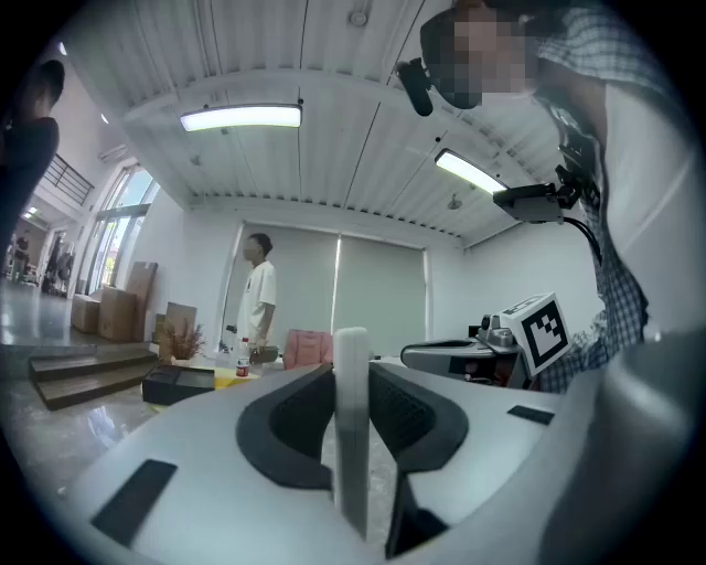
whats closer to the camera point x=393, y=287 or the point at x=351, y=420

The point at x=351, y=420 is closer.

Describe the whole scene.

A gripper with dark jaws holds a slim white object in a large, white-walled room with long ceiling lights. A person in a white top stands near the back, someone in checked clothing is close by on the right, and another person is at the left edge. Cardboard boxes and a couple of steps are on the left, and a white cube with a black-and-white square marker is on the right.

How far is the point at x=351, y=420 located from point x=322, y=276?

Looks like 268 cm.

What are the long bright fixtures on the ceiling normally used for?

Lighting the room

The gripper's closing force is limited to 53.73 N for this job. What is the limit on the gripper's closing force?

53.73 N

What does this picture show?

A fisheye view from a gripper holding an upright white object between its dark jaws, in a bright room with several people.

